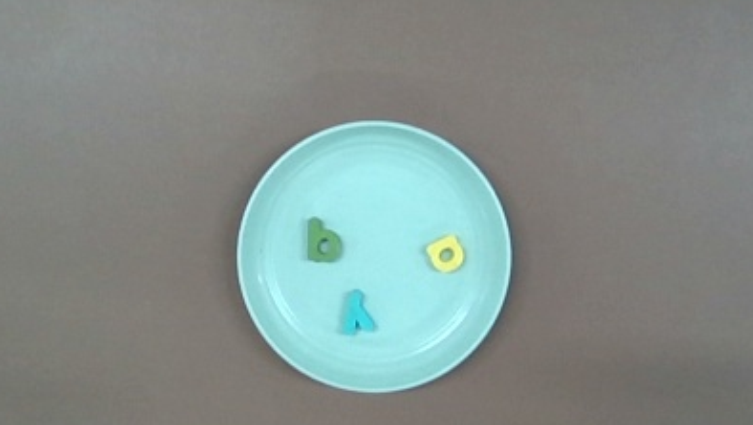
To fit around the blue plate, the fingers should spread 8 inches.
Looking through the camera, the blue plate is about 22 inches away.
